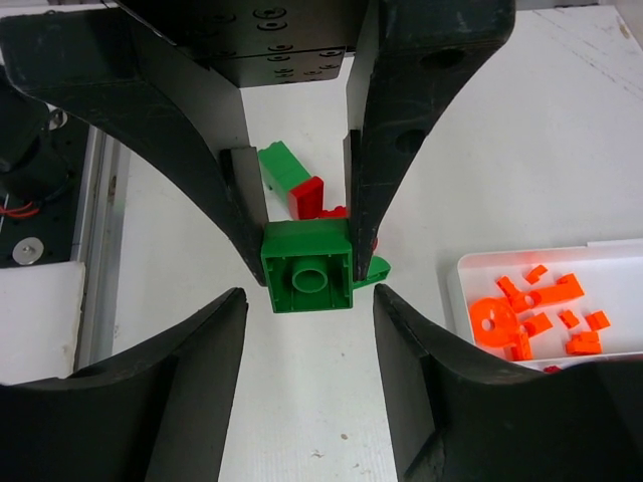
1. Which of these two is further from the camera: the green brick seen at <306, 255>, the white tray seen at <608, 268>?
white tray
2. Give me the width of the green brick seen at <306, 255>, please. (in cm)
3.3
